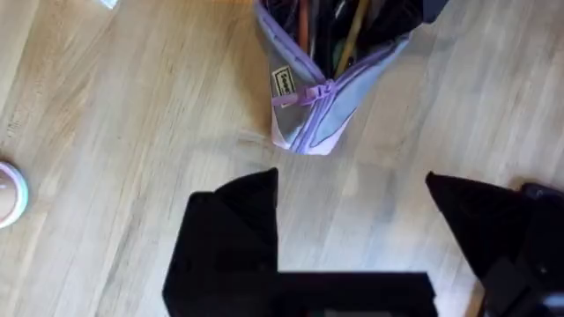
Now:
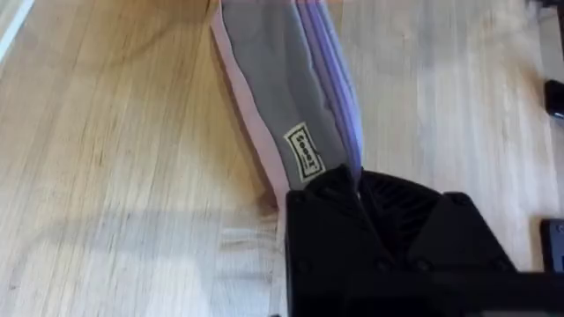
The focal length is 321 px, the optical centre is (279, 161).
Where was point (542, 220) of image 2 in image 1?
[525, 182]
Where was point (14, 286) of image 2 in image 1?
[119, 137]
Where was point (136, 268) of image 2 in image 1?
[184, 142]
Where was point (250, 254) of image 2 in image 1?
[256, 150]
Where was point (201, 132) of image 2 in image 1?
[238, 59]
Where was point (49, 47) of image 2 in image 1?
out of view
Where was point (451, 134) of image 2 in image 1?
[456, 89]
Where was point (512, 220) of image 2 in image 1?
[492, 175]
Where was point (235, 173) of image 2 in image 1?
[256, 93]
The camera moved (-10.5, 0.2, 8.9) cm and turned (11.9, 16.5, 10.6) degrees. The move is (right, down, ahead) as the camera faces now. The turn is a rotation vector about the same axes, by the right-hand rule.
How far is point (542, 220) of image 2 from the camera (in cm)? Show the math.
Same point in image 1: (525, 182)
Lens distortion: small
Without the rotation = (525, 182) rotated by (-11.9, -16.5, -10.6) degrees = (411, 210)
Disparity in x = 411 - 542 = -131 px
Pixels from centre = 411 - 279 = 132 px
Depth = (focal length * move right - pixels from centre * move ahead) / disparity = (321 * (-10.5) - 132 * 8.9) / (-131) = (-3370.5 - 1174.8) / (-131) = -4545.3 / (-131) = 34.7 cm
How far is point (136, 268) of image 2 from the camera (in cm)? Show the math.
Same point in image 1: (184, 142)
Lens distortion: small
Without the rotation = (184, 142) rotated by (-11.9, -16.5, -10.6) degrees = (73, 242)
Disparity in x = 73 - 136 = -63 px
Pixels from centre = 73 - 279 = -206 px
Depth = (focal length * move right - pixels from centre * move ahead) / disparity = (321 * (-10.5) - (-206) * 8.9) / (-63) = (-3370.5 - (-1833.4)) / (-63) = -1537.1 / (-63) = 24.4 cm
